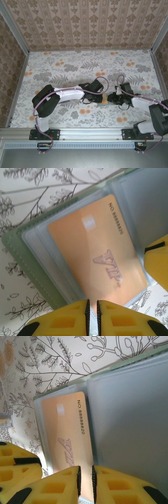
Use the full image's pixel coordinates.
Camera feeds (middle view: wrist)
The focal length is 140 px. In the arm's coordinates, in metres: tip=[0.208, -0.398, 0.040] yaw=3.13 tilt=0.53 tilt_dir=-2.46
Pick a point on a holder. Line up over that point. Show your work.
Holder: at (21, 254)
Spot straight below the gripper: (86, 299)
Gap right in the picture ≈ -0.041 m
Gap up in the picture ≈ 0.036 m
Picture right, in the arm's axes = (cos(yaw), sin(yaw)) = (cos(3.13), sin(3.13)) = (-1.000, 0.012)
Picture up, in the arm's axes = (-sin(yaw), cos(yaw)) = (-0.012, -1.000)
Move = gap right · picture right + gap up · picture up = -0.041 · (-1.000, 0.012) + 0.036 · (-0.012, -1.000) = (0.041, -0.036) m
Goal = tip + move = (0.208, -0.398) + (0.041, -0.036) = (0.249, -0.434) m
Distance to move = √(0.041² + (-0.036)²) = 0.055 m
Lined up before the move (within 0.02 m)? 0.055 ≥ 0.02, so no
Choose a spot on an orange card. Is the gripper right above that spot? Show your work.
Orange card: at (93, 258)
Spot straight below the gripper: (86, 299)
Gap right in the picture ≈ 0.007 m
Gap up in the picture ≈ 0.030 m
Picture right, in the arm's axes = (cos(yaw), sin(yaw)) = (cos(3.13), sin(3.13)) = (-1.000, 0.012)
Picture up, in the arm's axes = (-sin(yaw), cos(yaw)) = (-0.012, -1.000)
Move = gap right · picture right + gap up · picture up = 0.007 · (-1.000, 0.012) + 0.030 · (-0.012, -1.000) = (-0.007, -0.030) m
Goal = tip + move = (0.208, -0.398) + (-0.007, -0.030) = (0.201, -0.428) m
Distance to move = √((-0.007)² + (-0.030)²) = 0.031 m
Lined up (within 0.02 m)? 0.031 ≥ 0.02, so no
